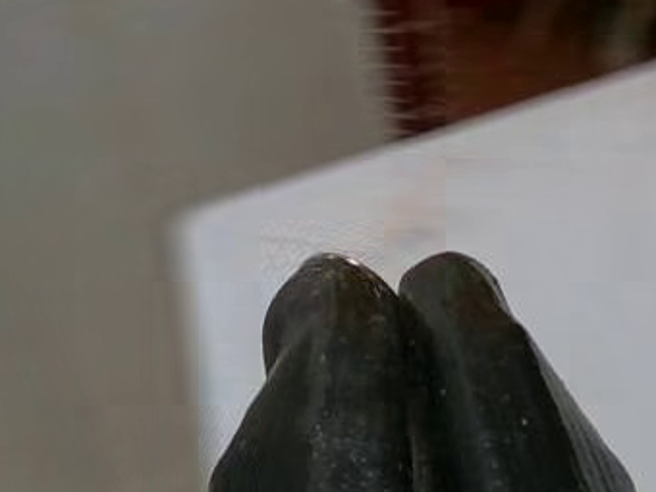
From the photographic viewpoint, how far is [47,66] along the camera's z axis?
0.846m

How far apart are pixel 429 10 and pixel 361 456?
35.21 inches

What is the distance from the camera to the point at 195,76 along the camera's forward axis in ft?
2.881

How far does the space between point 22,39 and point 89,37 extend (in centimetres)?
7.0

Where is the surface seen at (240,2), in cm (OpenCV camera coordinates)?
(-9.7, -26.7, 85.8)

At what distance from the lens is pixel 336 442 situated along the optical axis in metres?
0.063

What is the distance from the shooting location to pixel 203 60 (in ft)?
2.866

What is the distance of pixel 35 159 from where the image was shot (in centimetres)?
87.9

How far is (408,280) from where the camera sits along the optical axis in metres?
0.097

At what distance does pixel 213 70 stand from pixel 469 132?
475 mm

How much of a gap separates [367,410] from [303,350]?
0.034ft

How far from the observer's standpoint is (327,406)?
6.6 cm

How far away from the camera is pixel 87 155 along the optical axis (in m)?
0.889

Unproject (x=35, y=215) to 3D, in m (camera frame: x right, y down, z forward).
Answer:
(-0.339, -0.036, 0.905)

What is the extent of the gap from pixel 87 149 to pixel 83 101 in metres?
0.055

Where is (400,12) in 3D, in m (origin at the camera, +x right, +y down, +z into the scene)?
(0.081, -0.264, 0.887)

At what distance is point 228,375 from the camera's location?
32.1 centimetres

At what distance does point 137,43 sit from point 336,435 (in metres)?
0.851
